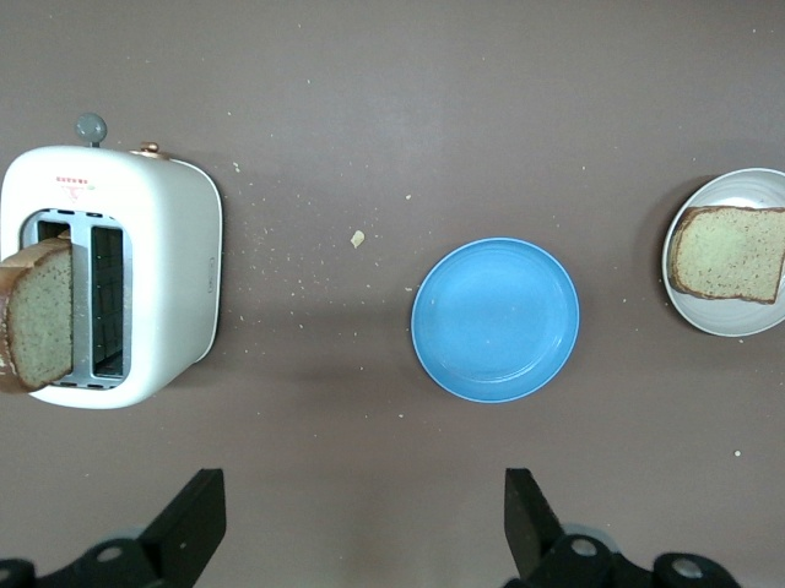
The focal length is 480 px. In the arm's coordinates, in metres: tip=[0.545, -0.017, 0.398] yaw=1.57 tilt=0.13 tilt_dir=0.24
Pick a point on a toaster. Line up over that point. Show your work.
Toaster: at (161, 271)
Where the gripper would land: (376, 278)
Gap right in the image: about -0.179 m
Gap up in the image: about 0.038 m
Image right, in the arm's axes = (cos(yaw), sin(yaw)) = (cos(1.57), sin(1.57)) = (0.001, 1.000)
Image up, in the arm's axes = (-sin(yaw), cos(yaw)) = (-1.000, 0.001)
Move = gap right * image right + gap up * image up = -0.179 * (0.001, 1.000) + 0.038 * (-1.000, 0.001) = (-0.038, -0.179) m
New position = tip + move = (0.545, -0.017) + (-0.038, -0.179) = (0.507, -0.196) m
Length of the move = sqrt((-0.038)^2 + (-0.179)^2) = 0.183 m
Lined up before moving (within 0.02 m)? 0.183 >= 0.02, so no
